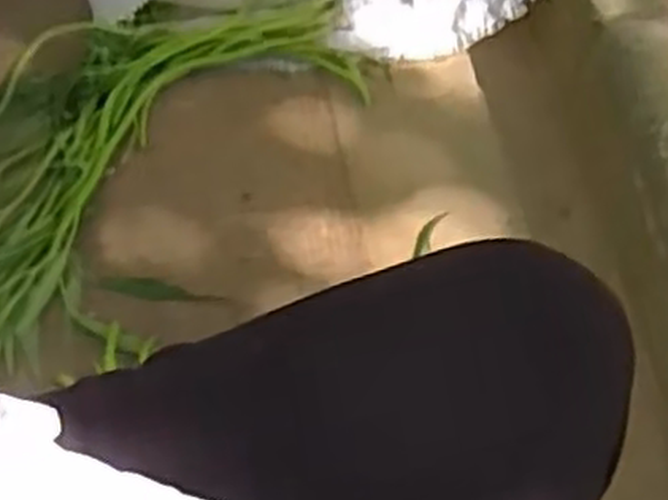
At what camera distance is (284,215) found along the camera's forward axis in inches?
39.50

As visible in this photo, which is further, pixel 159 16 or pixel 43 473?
pixel 159 16

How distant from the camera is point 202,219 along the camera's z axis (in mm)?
993

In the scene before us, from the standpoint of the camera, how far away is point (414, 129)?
1.078m

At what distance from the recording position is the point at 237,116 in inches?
41.43

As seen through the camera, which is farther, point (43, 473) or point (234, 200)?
point (234, 200)

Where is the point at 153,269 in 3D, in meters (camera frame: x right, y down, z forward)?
(-0.174, 0.018, 0.974)

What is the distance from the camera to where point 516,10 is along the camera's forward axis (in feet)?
3.615

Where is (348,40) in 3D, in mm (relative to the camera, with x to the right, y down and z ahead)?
(16, -233, 1141)

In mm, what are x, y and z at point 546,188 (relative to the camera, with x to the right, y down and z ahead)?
(210, -61, 1008)

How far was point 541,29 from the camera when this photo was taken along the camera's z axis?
42.47 inches

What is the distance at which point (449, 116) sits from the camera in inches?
42.76

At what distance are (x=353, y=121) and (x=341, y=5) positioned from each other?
0.522 ft

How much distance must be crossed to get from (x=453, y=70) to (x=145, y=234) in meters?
0.386

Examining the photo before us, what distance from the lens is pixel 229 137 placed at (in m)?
1.035

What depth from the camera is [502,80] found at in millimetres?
1087

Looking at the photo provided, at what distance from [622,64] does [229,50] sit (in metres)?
0.406

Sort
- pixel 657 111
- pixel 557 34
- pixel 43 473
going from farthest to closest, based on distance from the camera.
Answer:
pixel 557 34 → pixel 657 111 → pixel 43 473

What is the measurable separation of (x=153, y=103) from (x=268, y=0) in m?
0.213

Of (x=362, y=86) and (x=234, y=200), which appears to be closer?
(x=234, y=200)

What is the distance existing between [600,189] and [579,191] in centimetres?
2.0

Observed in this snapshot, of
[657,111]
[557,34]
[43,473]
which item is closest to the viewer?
[43,473]

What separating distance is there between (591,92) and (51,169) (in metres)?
0.533
